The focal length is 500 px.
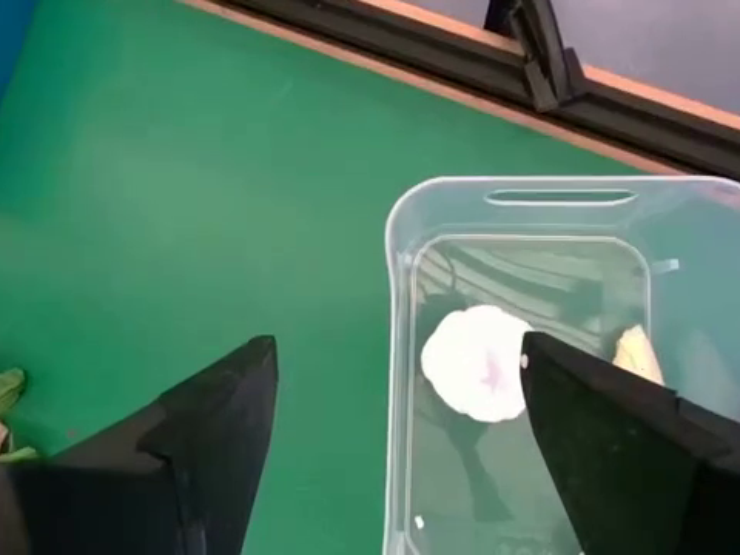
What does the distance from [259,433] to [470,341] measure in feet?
0.47

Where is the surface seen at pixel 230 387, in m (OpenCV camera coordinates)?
(-0.022, 0.017, 0.077)

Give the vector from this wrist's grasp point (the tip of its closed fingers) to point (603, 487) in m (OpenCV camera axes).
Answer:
(0.031, 0.015, -0.031)

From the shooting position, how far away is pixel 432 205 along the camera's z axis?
210 millimetres

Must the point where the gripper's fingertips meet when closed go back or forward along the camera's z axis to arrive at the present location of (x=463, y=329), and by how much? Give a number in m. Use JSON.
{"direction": "forward", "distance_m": 0.114}

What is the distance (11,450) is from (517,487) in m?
0.28

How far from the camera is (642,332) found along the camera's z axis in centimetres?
25.1

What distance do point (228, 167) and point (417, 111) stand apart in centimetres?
11.1

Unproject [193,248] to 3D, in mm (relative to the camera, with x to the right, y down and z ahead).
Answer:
(-101, -16, 282)

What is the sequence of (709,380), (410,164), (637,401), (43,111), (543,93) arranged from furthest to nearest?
1. (43,111)
2. (410,164)
3. (543,93)
4. (709,380)
5. (637,401)

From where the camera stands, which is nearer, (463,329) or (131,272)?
(463,329)

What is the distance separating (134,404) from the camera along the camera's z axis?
277 millimetres

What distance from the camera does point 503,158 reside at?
0.27 meters

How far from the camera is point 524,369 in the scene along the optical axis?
0.11 metres

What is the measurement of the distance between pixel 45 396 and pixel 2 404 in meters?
0.02

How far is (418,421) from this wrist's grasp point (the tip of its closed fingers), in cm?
16.2

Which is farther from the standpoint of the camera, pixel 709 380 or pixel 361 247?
pixel 361 247

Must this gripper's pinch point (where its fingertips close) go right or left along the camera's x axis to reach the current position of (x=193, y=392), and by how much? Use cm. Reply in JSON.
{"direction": "left", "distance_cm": 3.2}

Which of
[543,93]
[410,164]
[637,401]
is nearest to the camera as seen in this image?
[637,401]

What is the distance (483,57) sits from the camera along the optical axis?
0.853 ft

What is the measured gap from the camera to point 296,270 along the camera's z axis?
0.900 feet

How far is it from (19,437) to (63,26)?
25.3cm

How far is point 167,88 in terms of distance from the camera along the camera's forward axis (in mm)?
292

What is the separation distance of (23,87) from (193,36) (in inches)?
4.56

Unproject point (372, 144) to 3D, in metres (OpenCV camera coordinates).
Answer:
(0.001, -0.074, 0.276)

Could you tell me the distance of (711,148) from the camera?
24.9 centimetres

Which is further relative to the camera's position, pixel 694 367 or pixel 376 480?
pixel 376 480
